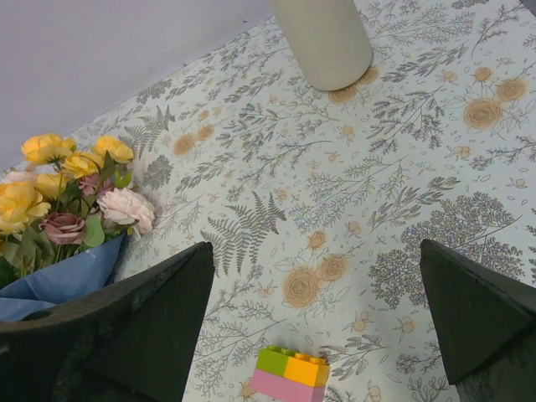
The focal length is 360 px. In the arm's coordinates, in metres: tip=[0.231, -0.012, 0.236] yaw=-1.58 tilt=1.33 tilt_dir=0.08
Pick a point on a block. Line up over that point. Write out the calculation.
Block: pixel (308, 368)
Going straight down, the gripper lands at: (408, 320)
Error right in the image ≈ -0.090 m
Error up in the image ≈ -0.042 m
Image right, in the arm's axes = (cos(yaw), sin(yaw)) = (cos(-1.58), sin(-1.58)) = (-0.009, -1.000)
Image up, in the arm's axes = (-sin(yaw), cos(yaw)) = (1.000, -0.009)
Move = error right * image right + error up * image up = -0.090 * (-0.009, -1.000) + (-0.042) * (1.000, -0.009) = (-0.041, 0.090) m
Goal = tip + move = (0.231, -0.012) + (-0.041, 0.090) = (0.190, 0.078) m
Distance to move = sqrt((-0.041)^2 + 0.090^2) = 0.099 m
Lined up before moving (within 0.02 m)? 0.099 >= 0.02, so no
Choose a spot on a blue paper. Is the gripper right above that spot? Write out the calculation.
Blue paper: pixel (71, 278)
Going straight down, the gripper lands at: (408, 320)
Error right in the image ≈ -0.395 m
Error up in the image ≈ 0.061 m
Image right, in the arm's axes = (cos(yaw), sin(yaw)) = (cos(-1.58), sin(-1.58)) = (-0.009, -1.000)
Image up, in the arm's axes = (-sin(yaw), cos(yaw)) = (1.000, -0.009)
Move = error right * image right + error up * image up = -0.395 * (-0.009, -1.000) + 0.061 * (1.000, -0.009) = (0.065, 0.394) m
Goal = tip + move = (0.231, -0.012) + (0.065, 0.394) = (0.296, 0.382) m
Distance to move = sqrt(0.065^2 + 0.394^2) = 0.399 m
Lined up (within 0.02 m)? 0.399 >= 0.02, so no
